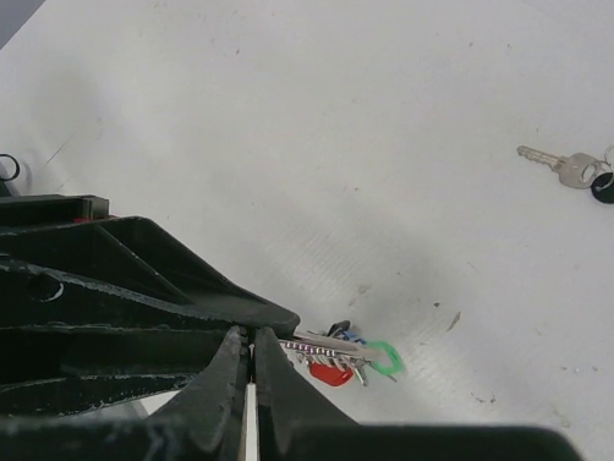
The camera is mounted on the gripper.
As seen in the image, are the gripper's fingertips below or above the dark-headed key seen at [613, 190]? Below
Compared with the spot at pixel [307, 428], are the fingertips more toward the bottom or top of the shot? Top
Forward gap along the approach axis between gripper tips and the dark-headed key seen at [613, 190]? About 16.3 centimeters
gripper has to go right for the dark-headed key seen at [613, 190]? Yes
